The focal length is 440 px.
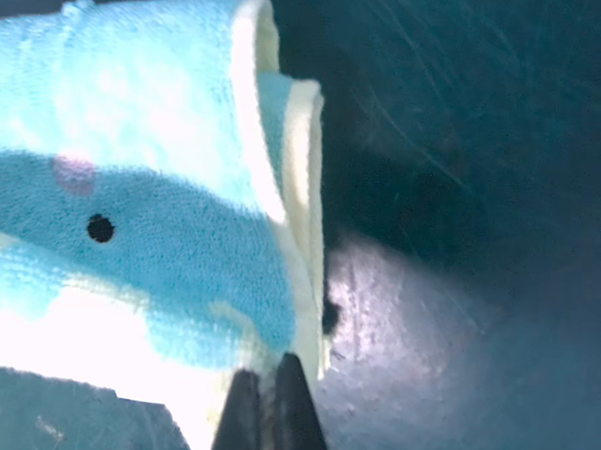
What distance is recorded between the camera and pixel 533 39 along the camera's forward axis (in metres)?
0.113

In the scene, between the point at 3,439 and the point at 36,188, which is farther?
the point at 3,439

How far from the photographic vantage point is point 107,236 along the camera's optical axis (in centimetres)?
12.8

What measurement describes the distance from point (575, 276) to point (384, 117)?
2.45 inches

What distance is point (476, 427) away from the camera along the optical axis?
15.0cm

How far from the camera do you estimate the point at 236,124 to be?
0.106m

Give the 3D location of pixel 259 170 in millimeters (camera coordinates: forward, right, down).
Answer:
(108, -10, -13)

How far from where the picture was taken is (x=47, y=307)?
11.4cm

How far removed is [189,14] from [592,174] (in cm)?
10.9

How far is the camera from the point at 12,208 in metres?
0.132

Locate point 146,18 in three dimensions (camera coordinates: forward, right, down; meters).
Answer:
(0.109, -0.042, -0.052)

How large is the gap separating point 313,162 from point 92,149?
0.215ft

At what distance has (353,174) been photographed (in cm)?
13.3

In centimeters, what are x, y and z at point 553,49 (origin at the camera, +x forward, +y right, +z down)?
(11.3, 6.2, -4.2)

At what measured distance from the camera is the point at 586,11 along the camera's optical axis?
110 mm

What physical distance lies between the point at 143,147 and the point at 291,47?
5.1 cm

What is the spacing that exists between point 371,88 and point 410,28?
0.059 ft

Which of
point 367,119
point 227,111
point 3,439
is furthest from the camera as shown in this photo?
point 3,439

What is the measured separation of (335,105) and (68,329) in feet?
0.300

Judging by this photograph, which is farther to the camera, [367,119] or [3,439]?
[3,439]

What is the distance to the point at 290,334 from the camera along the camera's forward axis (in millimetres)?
110

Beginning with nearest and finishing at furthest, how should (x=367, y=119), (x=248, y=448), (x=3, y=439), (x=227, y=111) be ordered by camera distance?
(x=248, y=448)
(x=227, y=111)
(x=367, y=119)
(x=3, y=439)

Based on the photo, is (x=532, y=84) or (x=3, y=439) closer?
(x=532, y=84)
